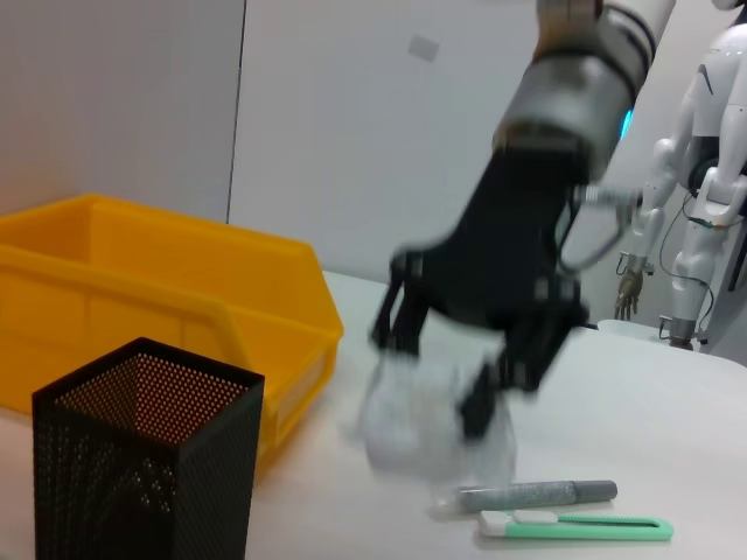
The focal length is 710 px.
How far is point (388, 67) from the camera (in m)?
0.763
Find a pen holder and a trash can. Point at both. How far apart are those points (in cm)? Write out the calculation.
Pen holder: at (146, 467), depth ≈ 28.1 cm
Trash can: at (139, 293), depth ≈ 40.3 cm
Offset in the image plane ≈ 7.8 cm
Depth offset = 40.3 - 28.1 = 12.2 cm
Distance = √(offset in the image plane² + depth offset²) = √(7.8² + 12.2²) = 14.5 cm
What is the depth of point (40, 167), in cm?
50.0
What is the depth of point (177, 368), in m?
0.352
